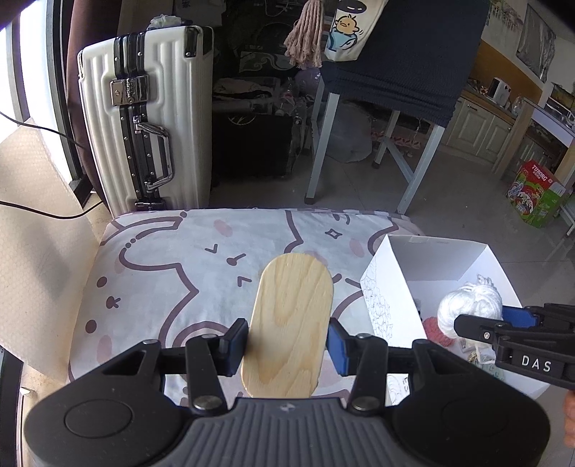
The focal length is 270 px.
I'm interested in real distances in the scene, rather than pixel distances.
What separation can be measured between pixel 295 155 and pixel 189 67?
52.9 cm

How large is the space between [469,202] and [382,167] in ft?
1.508

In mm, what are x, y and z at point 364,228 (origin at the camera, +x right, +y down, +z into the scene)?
(154, -89, 544)

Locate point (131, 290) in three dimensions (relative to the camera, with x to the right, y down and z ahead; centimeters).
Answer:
(-25.2, 3.0, 38.2)

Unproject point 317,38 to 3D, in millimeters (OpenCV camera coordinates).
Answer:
(46, -389, 330)

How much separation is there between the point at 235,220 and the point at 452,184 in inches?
44.27

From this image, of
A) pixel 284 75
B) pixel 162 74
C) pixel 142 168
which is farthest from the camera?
pixel 284 75

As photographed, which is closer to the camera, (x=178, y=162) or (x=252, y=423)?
(x=252, y=423)

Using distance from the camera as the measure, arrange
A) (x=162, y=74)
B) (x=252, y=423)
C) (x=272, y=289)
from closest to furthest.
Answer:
(x=252, y=423) < (x=272, y=289) < (x=162, y=74)

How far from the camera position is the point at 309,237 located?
1.649 feet

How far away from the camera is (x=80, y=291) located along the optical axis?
14.72 inches

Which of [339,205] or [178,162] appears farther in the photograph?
[339,205]

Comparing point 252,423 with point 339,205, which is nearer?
point 252,423

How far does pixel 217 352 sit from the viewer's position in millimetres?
104

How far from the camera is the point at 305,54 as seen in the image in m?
0.354

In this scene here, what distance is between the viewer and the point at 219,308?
15.25 inches

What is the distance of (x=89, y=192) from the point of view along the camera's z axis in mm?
502

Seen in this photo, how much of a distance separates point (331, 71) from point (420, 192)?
65.6 centimetres

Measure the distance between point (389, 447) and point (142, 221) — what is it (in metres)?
0.537

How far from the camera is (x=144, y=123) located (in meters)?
0.361

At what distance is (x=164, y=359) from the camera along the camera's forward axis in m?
0.089

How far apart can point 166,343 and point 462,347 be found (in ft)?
1.556

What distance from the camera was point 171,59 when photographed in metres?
0.292
